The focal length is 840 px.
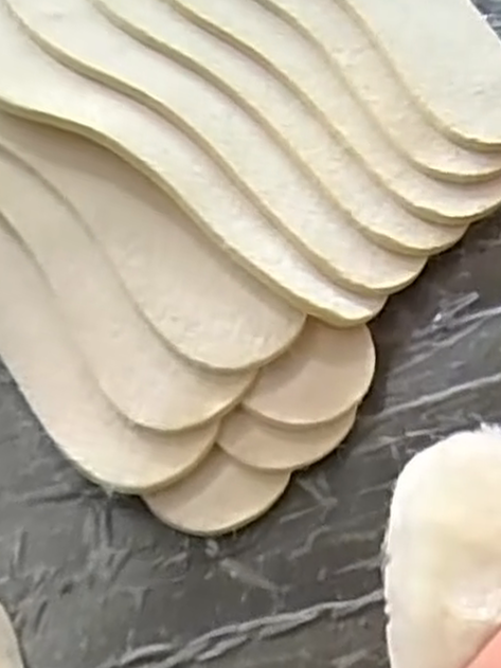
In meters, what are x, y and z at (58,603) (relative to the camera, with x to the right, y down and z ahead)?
(-0.072, 0.101, 0.339)

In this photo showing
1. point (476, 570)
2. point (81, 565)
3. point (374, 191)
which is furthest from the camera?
point (374, 191)

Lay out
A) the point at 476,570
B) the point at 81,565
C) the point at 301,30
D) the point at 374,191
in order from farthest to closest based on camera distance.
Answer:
the point at 301,30, the point at 374,191, the point at 81,565, the point at 476,570

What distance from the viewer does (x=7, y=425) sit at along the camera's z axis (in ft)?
1.220

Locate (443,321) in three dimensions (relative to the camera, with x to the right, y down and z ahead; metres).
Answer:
(0.087, -0.006, 0.373)

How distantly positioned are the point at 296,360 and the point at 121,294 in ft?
0.260

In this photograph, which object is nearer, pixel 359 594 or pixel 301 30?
pixel 359 594

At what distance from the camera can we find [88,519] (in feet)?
1.148

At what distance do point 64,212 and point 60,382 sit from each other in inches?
3.09

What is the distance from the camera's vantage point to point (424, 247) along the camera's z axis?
0.374m

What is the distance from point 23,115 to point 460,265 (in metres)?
0.210

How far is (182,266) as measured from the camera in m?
0.365

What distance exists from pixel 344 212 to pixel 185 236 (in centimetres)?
7.2

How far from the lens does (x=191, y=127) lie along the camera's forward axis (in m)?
0.385

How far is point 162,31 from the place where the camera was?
41.8 cm

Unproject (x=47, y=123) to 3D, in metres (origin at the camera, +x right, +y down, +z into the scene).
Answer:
(-0.091, -0.095, 0.378)

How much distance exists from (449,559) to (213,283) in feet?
0.476

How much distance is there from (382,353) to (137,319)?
0.107 metres

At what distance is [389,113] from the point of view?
40.2cm

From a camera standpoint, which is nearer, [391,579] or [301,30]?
[391,579]

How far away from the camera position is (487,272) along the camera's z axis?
0.380 meters

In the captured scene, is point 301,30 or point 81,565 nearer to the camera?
point 81,565

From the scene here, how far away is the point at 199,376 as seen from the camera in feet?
1.133
